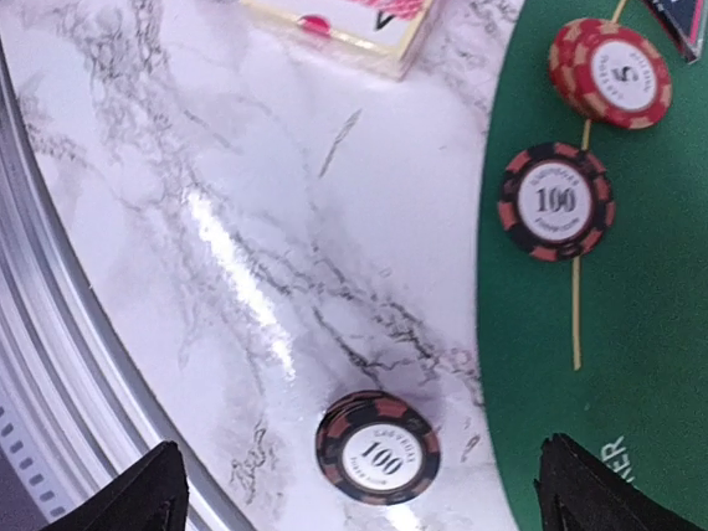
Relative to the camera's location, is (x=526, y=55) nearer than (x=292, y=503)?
Yes

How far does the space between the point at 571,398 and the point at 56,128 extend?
0.25 m

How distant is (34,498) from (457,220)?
0.28 m

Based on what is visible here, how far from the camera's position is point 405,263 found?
0.15 m

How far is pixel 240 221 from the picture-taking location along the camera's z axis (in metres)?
0.15

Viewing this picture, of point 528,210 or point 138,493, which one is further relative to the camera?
point 528,210

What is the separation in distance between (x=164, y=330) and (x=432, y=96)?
0.450ft

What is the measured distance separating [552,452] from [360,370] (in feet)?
0.26

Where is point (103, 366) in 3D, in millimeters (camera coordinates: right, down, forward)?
(-111, 46, 165)

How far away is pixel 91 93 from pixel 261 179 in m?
0.10

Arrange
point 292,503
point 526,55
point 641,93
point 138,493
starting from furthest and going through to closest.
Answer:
point 292,503
point 526,55
point 641,93
point 138,493

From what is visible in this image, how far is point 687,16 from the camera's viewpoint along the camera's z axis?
122 millimetres

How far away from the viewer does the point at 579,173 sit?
5.07 inches

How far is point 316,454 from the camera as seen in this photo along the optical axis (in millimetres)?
142

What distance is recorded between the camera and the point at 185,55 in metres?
0.15

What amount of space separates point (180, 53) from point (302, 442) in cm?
16.5

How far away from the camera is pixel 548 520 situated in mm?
86

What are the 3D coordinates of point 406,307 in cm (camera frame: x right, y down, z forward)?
(1.9, 1.5, 15.0)

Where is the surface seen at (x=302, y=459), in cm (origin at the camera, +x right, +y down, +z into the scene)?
(-2.0, 7.7, 15.7)

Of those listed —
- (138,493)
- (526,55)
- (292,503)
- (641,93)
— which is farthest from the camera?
(292,503)

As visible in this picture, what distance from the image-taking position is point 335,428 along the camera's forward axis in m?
0.14

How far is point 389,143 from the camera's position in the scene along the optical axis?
147 millimetres

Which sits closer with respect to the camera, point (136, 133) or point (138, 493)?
point (138, 493)
